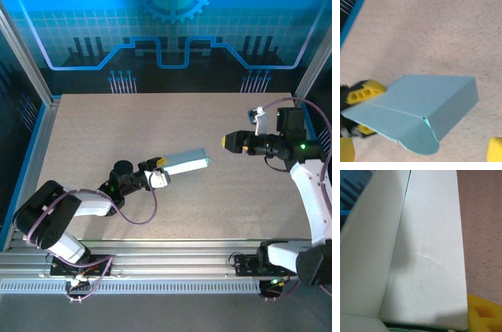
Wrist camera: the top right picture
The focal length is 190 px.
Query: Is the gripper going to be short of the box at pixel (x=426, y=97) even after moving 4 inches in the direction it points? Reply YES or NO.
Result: YES
